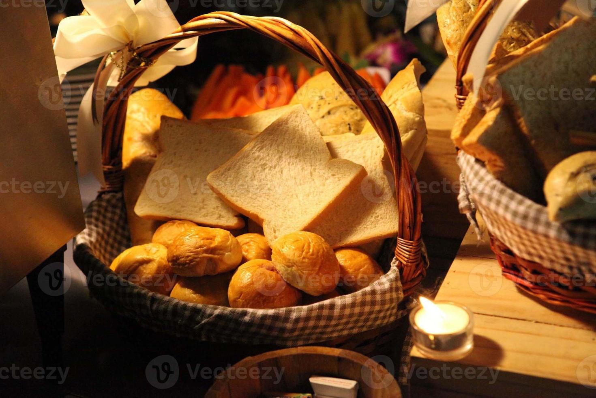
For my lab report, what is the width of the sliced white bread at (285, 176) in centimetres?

10.5cm or so.

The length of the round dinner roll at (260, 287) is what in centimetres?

Looks like 6.0cm.

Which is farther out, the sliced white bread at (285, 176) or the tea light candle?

That would be the sliced white bread.

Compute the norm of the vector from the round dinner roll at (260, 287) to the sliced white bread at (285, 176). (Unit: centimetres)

The distance is about 14.6cm.

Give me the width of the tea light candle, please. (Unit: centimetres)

Just about 4.3cm.

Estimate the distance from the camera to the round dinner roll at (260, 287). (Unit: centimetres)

The depth is 71.8cm.

